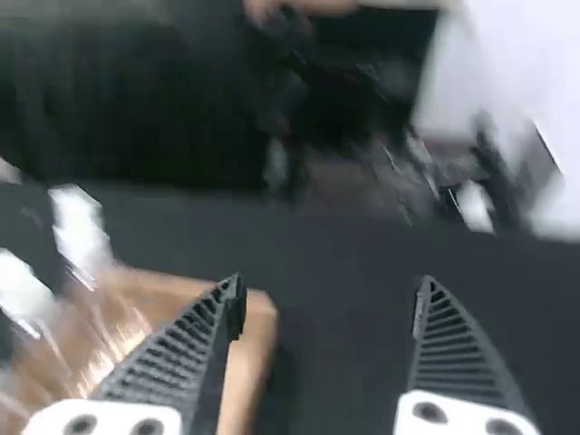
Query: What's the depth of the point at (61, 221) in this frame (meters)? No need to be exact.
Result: 0.44
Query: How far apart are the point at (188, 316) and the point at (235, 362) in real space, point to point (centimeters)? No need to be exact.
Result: 23
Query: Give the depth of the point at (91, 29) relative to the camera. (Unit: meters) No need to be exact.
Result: 0.57
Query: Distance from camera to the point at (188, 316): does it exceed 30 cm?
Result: no
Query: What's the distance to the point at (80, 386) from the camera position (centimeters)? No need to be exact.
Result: 31
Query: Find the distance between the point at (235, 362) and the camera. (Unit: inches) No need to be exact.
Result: 12
